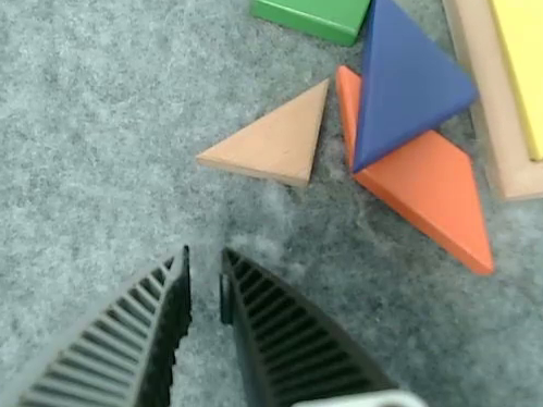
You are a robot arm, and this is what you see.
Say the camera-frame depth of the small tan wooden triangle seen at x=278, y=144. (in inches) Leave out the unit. 5.8
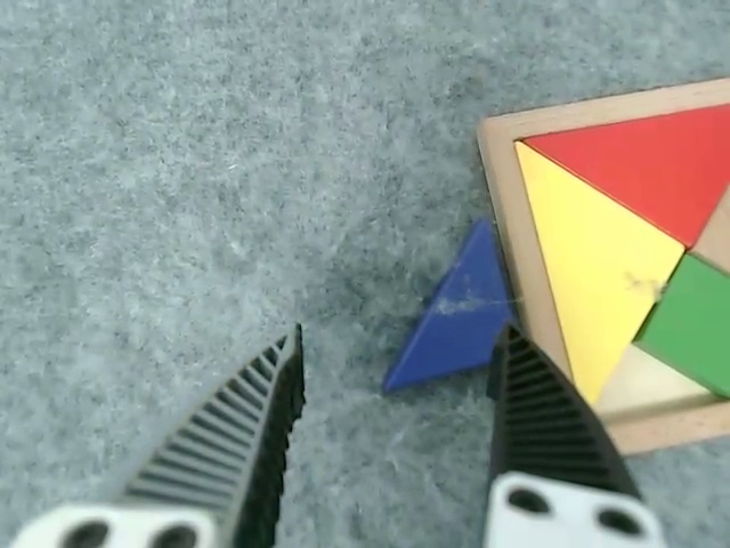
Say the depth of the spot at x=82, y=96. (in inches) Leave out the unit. 7.7
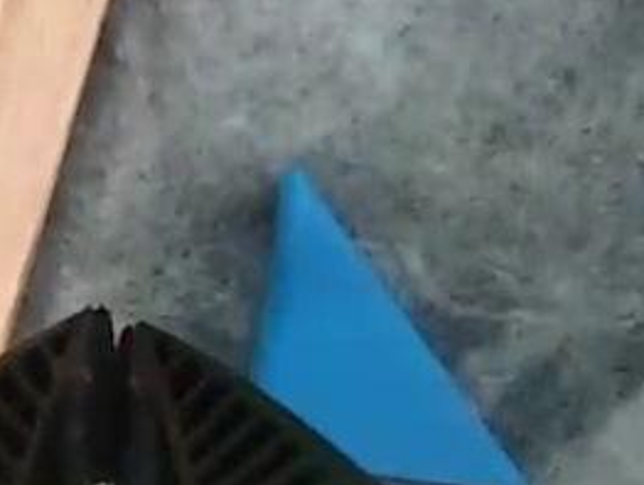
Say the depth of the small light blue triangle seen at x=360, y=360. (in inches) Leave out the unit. 5.1
